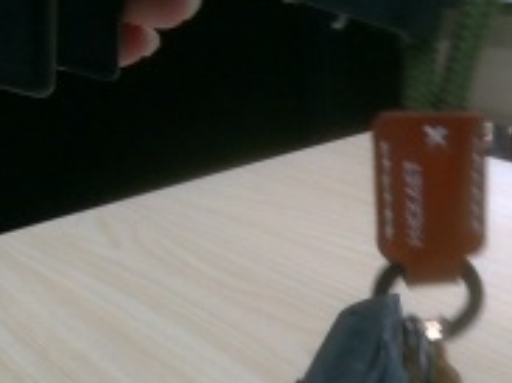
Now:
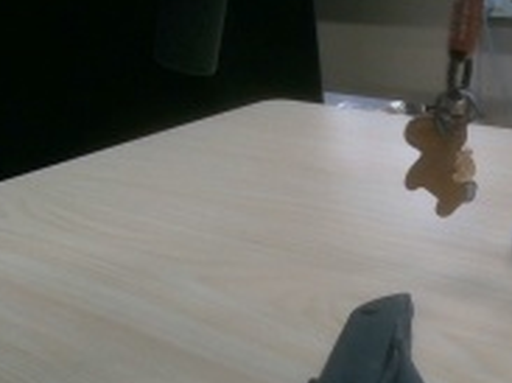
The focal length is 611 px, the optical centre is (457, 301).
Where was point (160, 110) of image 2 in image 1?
[261, 117]
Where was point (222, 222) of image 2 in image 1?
[331, 279]
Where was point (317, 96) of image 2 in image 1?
hidden
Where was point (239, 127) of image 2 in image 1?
[347, 160]
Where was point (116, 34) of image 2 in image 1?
[229, 41]
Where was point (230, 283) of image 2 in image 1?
hidden
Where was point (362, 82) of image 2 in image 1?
hidden
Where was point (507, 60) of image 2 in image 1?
out of view
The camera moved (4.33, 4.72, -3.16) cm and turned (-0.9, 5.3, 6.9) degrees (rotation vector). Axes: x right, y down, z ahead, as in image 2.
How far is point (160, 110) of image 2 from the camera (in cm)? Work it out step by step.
Same point in image 1: (261, 117)
Lens distortion: small
With the camera's turn undone = (261, 117) rotated by (0.9, -5.3, -6.9) degrees = (173, 129)
Disparity in y = 129 - 110 = 19 px
Pixels from centre = 129 - 301 = -172 px
Depth = (focal length * move down - pixels from centre * move ahead) / disparity = (611 * 4.72 - (-172) * (-3.16)) / 19 = (2883.92 - 543.52) / 19 = 2340.4 / 19 = 123.2 cm
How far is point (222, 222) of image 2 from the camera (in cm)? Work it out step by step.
Same point in image 1: (331, 279)
Lens distortion: small
With the camera's turn undone = (331, 279) rotated by (0.9, -5.3, -6.9) degrees = (268, 288)
Disparity in y = 288 - 222 = 66 px
Pixels from centre = 288 - 301 = -13 px
Depth = (focal length * move down - pixels from centre * move ahead) / disparity = (611 * 4.72 - (-13) * (-3.16)) / 66 = (2883.92 - 41.08) / 66 = 2842.84 / 66 = 43.1 cm
